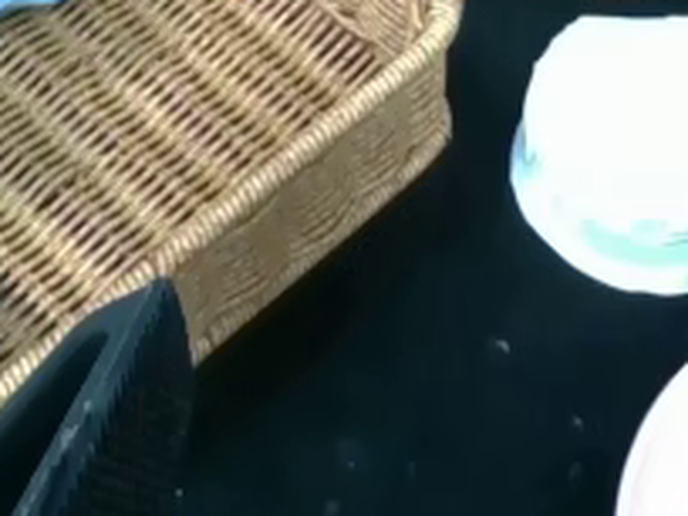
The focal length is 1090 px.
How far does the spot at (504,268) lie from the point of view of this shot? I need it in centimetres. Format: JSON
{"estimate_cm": 38.1}
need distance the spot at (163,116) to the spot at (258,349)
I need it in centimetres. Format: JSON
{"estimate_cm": 9.1}
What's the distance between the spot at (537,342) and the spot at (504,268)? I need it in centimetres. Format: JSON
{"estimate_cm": 3.0}
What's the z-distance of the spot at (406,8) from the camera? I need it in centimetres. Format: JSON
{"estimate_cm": 38.2}
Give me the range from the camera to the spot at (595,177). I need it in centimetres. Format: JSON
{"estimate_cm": 35.9}
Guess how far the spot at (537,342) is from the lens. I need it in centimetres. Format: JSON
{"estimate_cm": 36.7}
